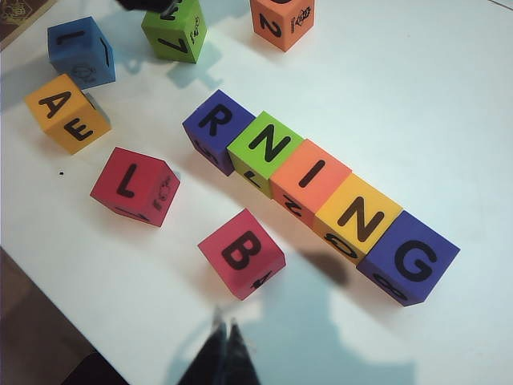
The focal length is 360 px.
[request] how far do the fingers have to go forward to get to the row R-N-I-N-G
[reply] Projected onto the approach axis, the distance from the fingertips to the row R-N-I-N-G comes to 19.4 centimeters.
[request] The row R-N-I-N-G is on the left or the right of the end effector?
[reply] Measured against the claw, the row R-N-I-N-G lies right.
